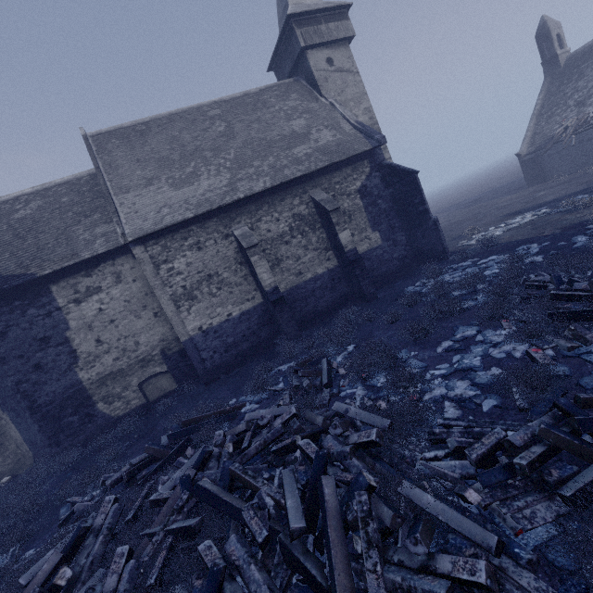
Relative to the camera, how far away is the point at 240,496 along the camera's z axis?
548cm

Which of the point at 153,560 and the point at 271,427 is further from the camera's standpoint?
the point at 271,427

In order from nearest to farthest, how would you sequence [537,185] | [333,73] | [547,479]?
[547,479] < [333,73] < [537,185]

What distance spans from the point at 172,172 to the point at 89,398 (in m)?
10.6

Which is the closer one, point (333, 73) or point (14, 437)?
point (14, 437)

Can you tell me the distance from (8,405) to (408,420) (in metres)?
15.7

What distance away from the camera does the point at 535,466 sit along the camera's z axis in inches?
137

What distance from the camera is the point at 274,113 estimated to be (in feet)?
54.2

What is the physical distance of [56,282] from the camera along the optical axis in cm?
1195

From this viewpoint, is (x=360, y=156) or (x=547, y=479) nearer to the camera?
(x=547, y=479)

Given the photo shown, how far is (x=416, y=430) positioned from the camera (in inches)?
195

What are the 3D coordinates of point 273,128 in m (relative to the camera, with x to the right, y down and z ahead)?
(-1.22, -9.05, 15.95)

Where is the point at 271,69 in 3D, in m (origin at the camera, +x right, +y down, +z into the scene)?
(-1.71, -15.26, 19.89)

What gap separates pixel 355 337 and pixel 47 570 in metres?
9.28

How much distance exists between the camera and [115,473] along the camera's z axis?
8.16 meters

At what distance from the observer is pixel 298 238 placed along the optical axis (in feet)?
47.6

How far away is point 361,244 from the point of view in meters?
15.6

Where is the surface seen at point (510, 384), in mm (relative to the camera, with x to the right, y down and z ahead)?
(3770, 1546, 5234)

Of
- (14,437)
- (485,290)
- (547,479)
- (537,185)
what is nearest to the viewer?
(547,479)

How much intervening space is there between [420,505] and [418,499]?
61mm

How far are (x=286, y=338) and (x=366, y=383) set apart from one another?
6.48 metres

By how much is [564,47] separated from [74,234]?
40876 millimetres

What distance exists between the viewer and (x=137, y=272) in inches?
508
